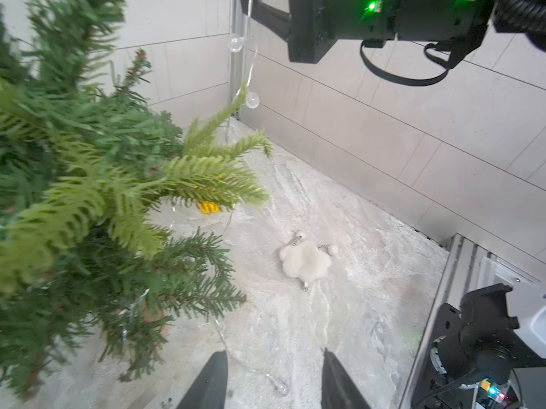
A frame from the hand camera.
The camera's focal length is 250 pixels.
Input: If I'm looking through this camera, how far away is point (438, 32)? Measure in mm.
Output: 189
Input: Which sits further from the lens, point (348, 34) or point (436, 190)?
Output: point (436, 190)
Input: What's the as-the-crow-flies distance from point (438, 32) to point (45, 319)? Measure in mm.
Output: 309
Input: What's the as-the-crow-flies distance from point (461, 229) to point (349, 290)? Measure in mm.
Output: 350
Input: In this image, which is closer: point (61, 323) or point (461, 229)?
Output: point (61, 323)
